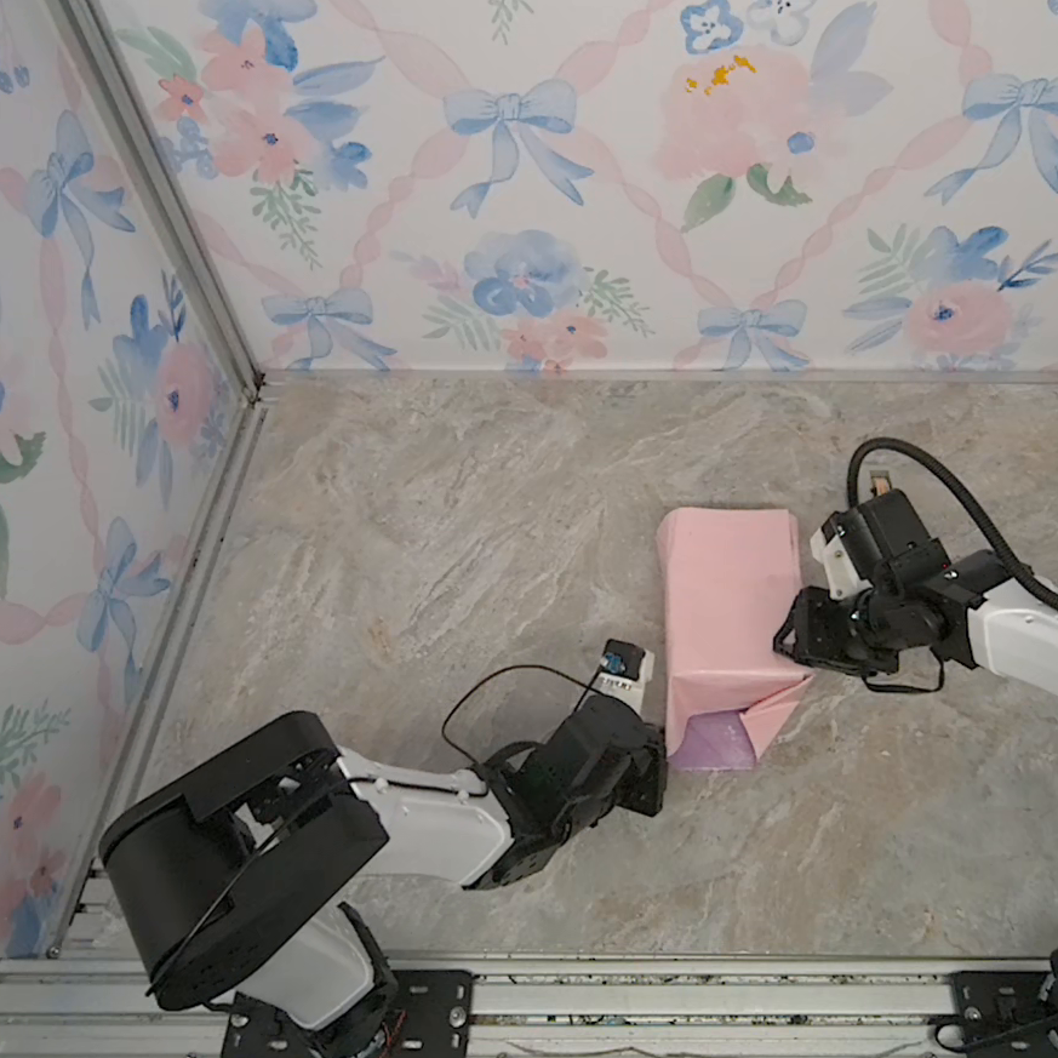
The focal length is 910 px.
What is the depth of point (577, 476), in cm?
114.0
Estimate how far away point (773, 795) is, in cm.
88.5
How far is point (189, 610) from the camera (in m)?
1.037
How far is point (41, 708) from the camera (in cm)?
83.7
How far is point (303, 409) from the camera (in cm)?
121.7
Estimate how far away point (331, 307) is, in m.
1.199
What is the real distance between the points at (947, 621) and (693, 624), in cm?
32.2
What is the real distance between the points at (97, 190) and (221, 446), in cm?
38.5
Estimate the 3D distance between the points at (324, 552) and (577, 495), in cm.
30.7
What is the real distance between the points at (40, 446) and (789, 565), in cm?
73.6
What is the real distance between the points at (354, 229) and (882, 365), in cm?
73.3
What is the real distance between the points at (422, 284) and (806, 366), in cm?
54.1
